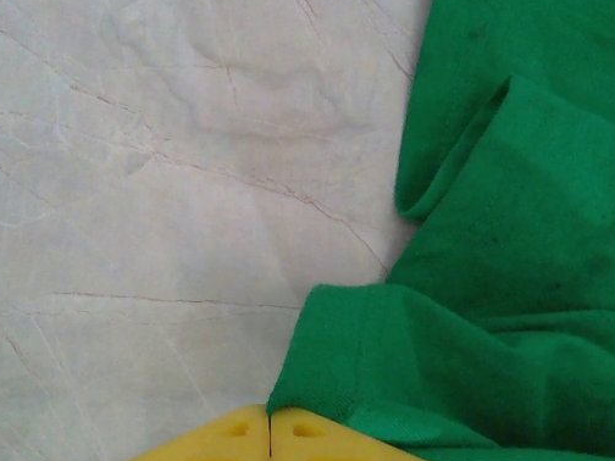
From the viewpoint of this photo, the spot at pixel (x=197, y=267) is 6 inches away.
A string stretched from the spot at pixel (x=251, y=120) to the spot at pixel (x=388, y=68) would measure 2 inches.
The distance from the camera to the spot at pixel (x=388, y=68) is 7 inches.
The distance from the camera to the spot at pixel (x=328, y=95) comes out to 7 inches.
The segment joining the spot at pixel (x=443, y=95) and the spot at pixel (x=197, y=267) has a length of 4 inches.
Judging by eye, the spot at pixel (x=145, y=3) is 7 inches from the camera.
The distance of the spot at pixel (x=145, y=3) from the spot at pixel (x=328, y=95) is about 3 inches.
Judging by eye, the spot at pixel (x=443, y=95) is 7 inches from the camera.
